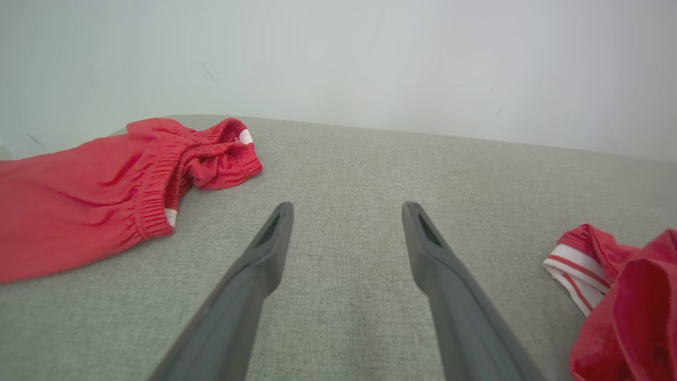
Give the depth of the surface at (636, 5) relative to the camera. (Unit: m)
0.403 m
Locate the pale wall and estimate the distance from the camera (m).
(344, 44), 0.464 m
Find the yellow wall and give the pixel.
not in the image
